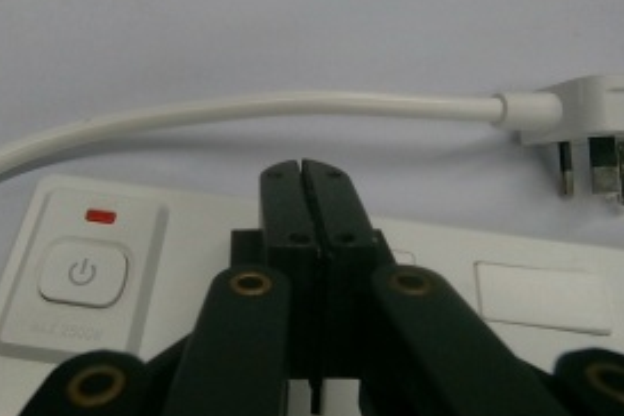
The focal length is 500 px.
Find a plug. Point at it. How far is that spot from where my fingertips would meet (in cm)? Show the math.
Where the fingertips would meet: pixel (291, 209), depth ≈ 11.4 cm
Plug: pixel (620, 108), depth ≈ 13.3 cm
Forward = object depth - fingertip depth = 13.3 - 11.4 = 1.9 cm
Right of the fingertips ≈ 9.1 cm
Down from the fingertips ≈ -2.6 cm
Straight-line distance = √(forward² + right² + down²) = √(1.9² + 9.1² + (-2.6)²) = 9.7 cm
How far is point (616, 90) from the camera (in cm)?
13.3
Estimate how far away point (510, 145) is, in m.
0.166
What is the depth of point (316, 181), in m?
0.096
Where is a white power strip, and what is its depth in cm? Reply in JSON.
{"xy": [120, 254], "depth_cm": 10.9}
